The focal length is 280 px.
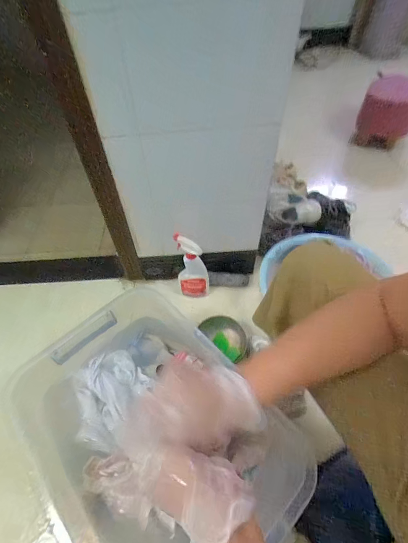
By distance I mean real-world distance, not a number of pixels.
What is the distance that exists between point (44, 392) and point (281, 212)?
84.4cm

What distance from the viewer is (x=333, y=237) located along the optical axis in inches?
36.51

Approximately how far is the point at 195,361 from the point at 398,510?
14.06 inches

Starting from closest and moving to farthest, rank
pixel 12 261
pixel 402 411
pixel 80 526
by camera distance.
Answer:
pixel 402 411 < pixel 80 526 < pixel 12 261

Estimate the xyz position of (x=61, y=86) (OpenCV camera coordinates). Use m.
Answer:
(-0.273, -0.354, 0.524)

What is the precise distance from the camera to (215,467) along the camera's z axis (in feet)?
0.798

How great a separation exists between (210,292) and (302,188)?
0.587 meters

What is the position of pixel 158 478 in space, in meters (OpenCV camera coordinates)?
(-0.038, 0.171, 0.237)

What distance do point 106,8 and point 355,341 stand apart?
553 millimetres

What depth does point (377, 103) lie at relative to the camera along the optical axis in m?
1.276

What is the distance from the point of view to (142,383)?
58.2 cm

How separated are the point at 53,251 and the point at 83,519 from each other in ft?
2.967

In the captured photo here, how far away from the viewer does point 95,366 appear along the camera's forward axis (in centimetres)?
61.0

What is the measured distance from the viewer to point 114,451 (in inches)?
20.88

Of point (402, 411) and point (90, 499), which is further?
point (90, 499)

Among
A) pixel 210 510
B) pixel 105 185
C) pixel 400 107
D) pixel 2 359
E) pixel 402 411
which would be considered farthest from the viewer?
pixel 400 107

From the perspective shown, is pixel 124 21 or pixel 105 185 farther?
pixel 105 185

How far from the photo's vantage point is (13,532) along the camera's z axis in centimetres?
60.8

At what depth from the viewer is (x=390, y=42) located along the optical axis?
1.473 metres

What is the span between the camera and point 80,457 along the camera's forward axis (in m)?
0.513

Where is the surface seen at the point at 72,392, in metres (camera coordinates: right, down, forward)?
(-0.267, 0.245, 0.572)

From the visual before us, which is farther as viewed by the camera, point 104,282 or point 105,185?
point 104,282

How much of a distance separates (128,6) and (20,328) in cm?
90.2
